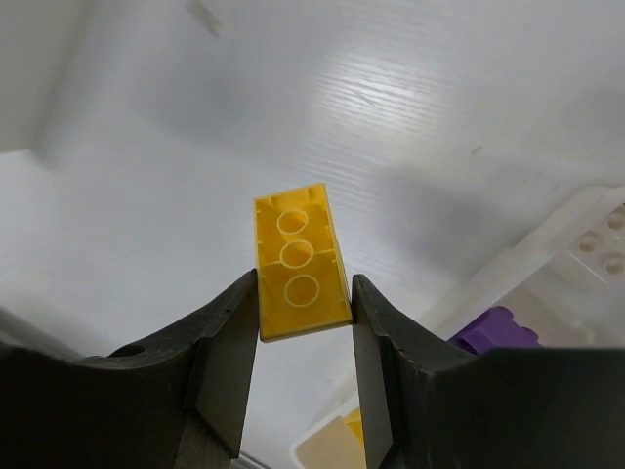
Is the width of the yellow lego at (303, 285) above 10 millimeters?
Yes

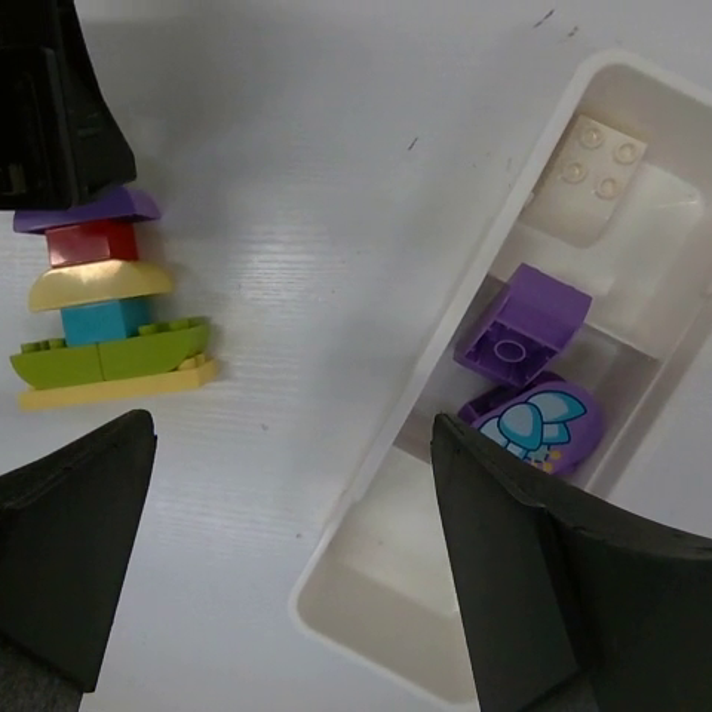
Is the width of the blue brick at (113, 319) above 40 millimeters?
No

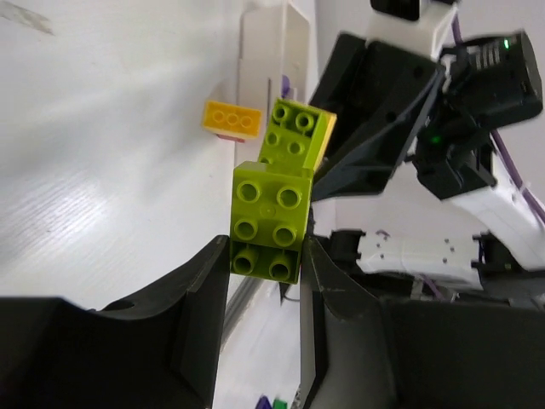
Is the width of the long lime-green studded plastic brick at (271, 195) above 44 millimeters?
No

